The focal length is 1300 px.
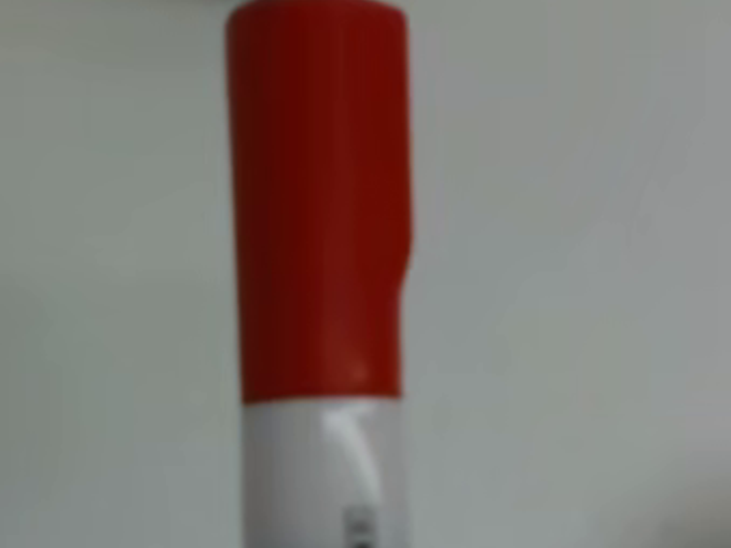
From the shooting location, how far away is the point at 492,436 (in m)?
0.235

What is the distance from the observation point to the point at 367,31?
0.110m

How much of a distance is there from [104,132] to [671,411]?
0.382 ft

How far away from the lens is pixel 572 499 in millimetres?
239

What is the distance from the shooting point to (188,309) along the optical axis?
8.69 inches

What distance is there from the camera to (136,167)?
222mm

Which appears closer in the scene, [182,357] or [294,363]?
[294,363]

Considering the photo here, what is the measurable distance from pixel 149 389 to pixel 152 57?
58 mm

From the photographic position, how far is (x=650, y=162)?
0.841 feet

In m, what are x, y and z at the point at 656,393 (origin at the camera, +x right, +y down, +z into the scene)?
(0.054, 0.023, 0.248)

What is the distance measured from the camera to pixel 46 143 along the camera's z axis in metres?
0.217

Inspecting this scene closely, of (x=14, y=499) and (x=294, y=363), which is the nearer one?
(x=294, y=363)

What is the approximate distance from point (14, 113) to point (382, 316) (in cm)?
12.7

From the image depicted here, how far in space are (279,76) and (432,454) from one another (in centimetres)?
13.2

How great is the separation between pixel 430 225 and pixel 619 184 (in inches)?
1.57

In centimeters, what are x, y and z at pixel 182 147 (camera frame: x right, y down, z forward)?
(-3.2, -2.2, 22.5)

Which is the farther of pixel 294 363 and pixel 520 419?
pixel 520 419

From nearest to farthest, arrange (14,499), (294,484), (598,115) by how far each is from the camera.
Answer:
(294,484) → (14,499) → (598,115)

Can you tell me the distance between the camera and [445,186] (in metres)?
0.241

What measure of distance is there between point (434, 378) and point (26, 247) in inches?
2.94

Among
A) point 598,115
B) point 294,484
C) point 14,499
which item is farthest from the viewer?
point 598,115

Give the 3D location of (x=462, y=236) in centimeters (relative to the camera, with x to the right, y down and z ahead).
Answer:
(1.8, -0.7, 24.0)

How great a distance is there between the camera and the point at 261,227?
0.109 metres
